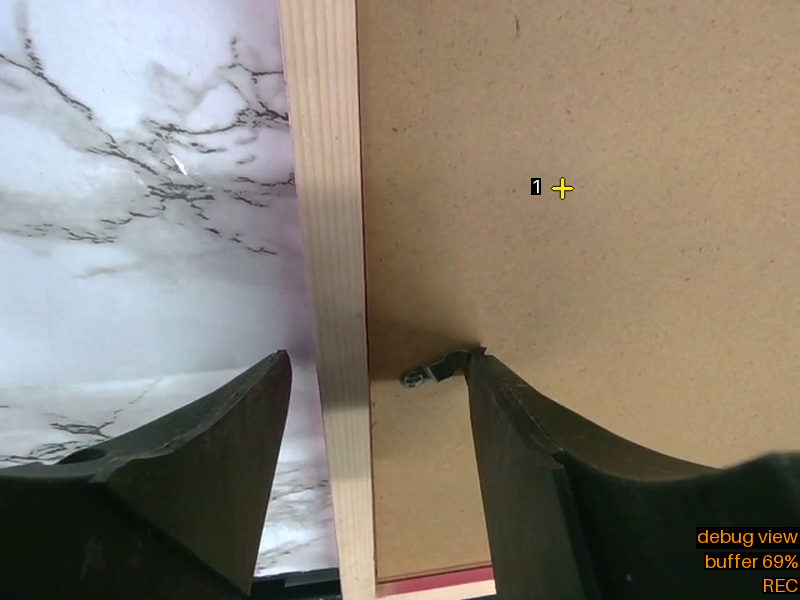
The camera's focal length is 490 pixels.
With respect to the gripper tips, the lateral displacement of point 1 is 4.9 cm right.
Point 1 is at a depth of 13.2 cm.
